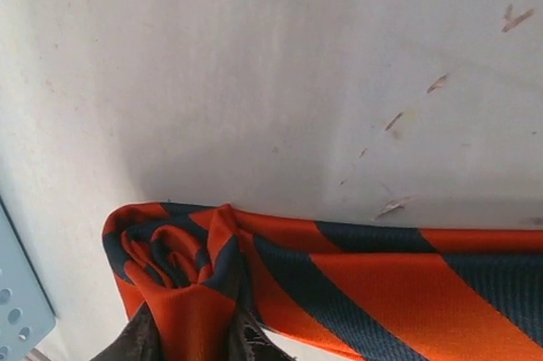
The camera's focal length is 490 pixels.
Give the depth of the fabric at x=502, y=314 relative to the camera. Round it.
~0.10 metres
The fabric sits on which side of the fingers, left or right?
right
